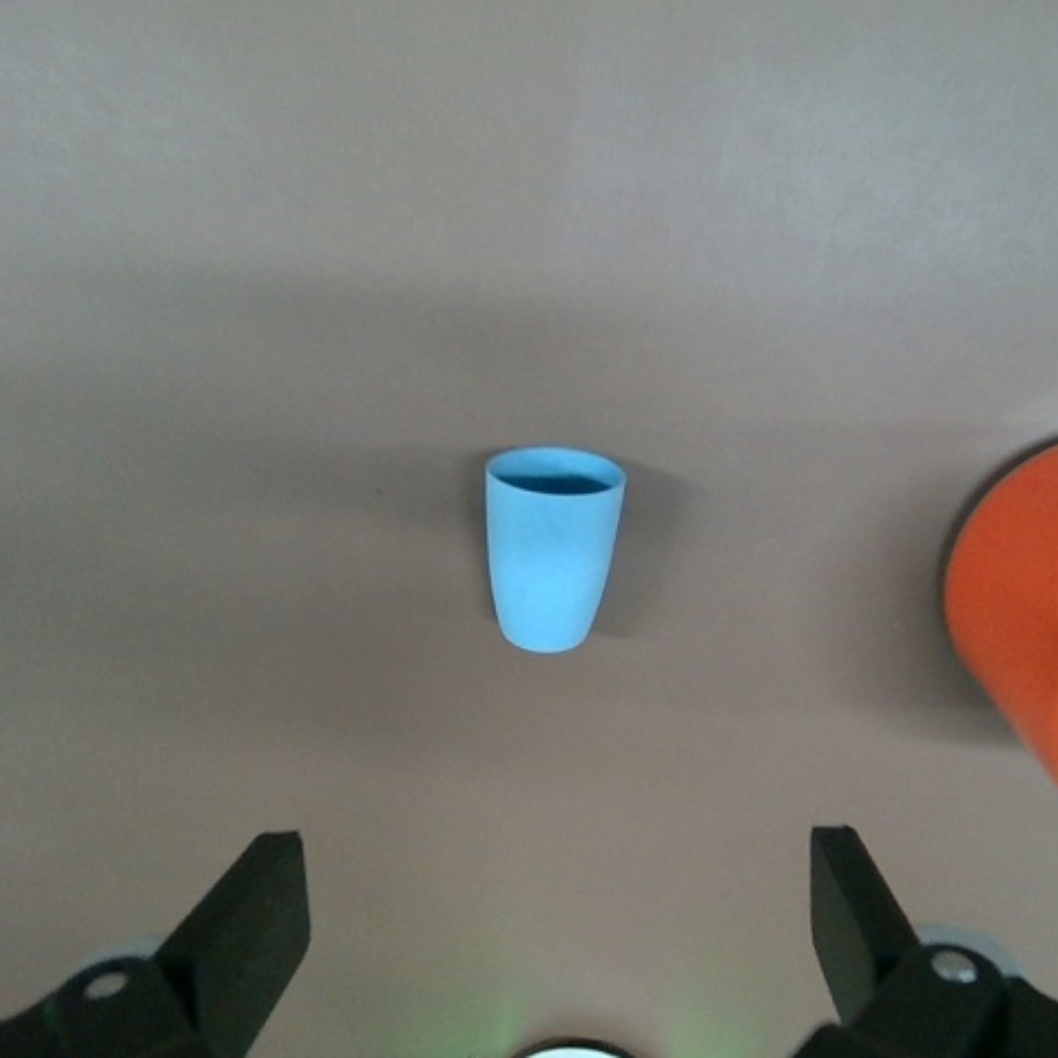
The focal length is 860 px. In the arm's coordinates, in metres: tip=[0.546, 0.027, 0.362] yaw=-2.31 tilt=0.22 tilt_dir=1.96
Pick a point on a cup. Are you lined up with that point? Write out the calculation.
Cup: at (554, 499)
Going straight down, the gripper lands at: (649, 443)
Gap right in the picture: about -0.048 m
Gap up in the picture: about -0.018 m
Picture right, in the arm's axes = (cos(yaw), sin(yaw)) = (cos(-2.31), sin(-2.31)) = (-0.674, -0.739)
Picture up, in the arm's axes = (-sin(yaw), cos(yaw)) = (0.739, -0.674)
Move = gap right * picture right + gap up * picture up = -0.048 * (-0.674, -0.739) + (-0.018) * (0.739, -0.674) = (0.019, 0.048) m
Goal = tip + move = (0.546, 0.027) + (0.019, 0.048) = (0.565, 0.075) m
Length of the move = sqrt(0.019^2 + 0.048^2) = 0.052 m
Lined up (within 0.02 m)? 0.052 >= 0.02, so no
